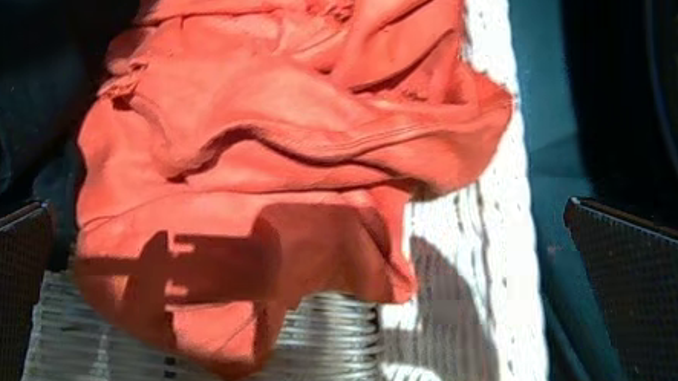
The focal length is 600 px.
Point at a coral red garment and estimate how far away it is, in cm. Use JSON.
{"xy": [267, 123], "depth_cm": 19.9}
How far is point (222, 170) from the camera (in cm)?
20.7
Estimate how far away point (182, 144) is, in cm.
20.6
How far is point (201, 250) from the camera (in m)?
0.200
